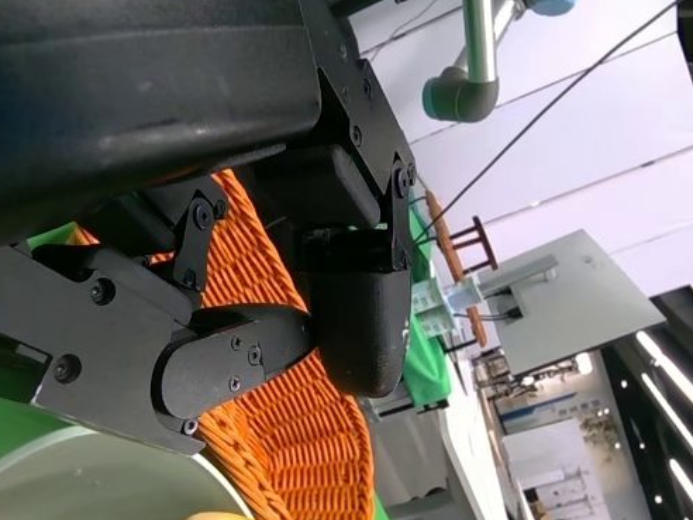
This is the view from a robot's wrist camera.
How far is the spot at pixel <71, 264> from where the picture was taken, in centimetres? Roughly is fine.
I'd estimate 9 centimetres.
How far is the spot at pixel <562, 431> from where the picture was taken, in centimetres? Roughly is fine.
I'd estimate 524 centimetres.
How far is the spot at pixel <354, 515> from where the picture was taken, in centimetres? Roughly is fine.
I'd estimate 40 centimetres.
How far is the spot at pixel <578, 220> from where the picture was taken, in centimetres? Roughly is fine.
I'd estimate 214 centimetres.
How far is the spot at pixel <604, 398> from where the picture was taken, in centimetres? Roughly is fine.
I'd estimate 526 centimetres.
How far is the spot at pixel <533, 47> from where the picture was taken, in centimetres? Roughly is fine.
I'd estimate 194 centimetres.
